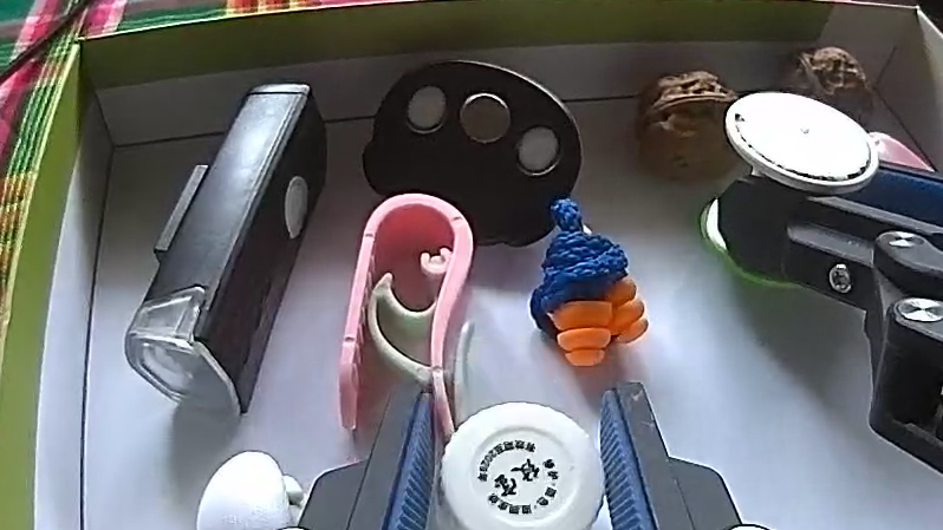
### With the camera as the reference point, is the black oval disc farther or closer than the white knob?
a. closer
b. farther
b

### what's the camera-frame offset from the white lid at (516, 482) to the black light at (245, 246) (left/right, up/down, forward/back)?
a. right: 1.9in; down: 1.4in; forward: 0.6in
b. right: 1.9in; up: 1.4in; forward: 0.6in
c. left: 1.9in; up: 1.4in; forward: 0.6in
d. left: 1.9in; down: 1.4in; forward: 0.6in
c

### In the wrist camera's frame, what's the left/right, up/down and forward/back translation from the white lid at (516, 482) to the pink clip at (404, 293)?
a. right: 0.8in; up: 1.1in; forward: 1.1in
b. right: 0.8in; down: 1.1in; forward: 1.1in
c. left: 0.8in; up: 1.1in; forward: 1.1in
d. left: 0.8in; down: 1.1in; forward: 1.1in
c

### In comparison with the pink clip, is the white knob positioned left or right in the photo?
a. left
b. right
a

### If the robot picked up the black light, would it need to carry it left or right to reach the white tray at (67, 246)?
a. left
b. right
a

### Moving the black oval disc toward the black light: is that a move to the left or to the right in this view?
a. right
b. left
b

